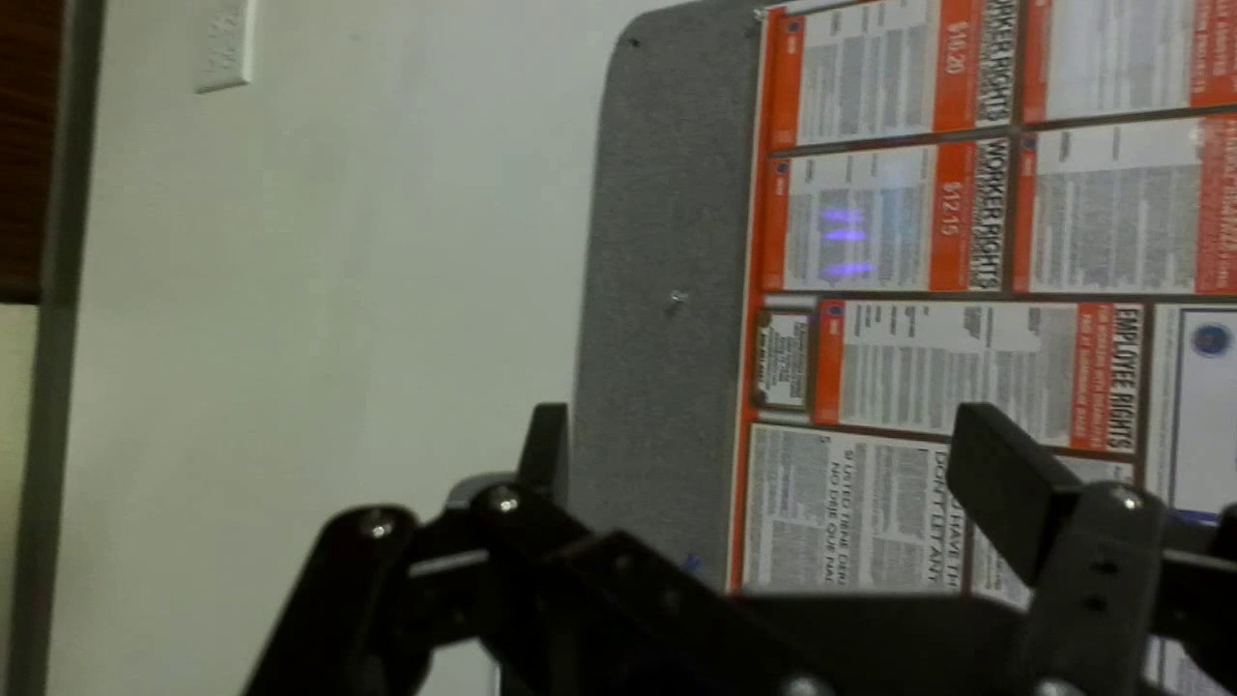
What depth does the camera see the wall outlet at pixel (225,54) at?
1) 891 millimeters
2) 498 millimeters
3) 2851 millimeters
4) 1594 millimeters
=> 1
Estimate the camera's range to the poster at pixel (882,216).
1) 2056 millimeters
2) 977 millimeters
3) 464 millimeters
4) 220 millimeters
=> 3
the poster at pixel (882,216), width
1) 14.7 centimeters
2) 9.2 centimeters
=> 2
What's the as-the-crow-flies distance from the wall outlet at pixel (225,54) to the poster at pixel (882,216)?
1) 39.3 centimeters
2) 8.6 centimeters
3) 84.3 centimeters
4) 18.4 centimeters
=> 3
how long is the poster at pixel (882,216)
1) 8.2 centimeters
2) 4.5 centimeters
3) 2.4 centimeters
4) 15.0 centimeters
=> 4
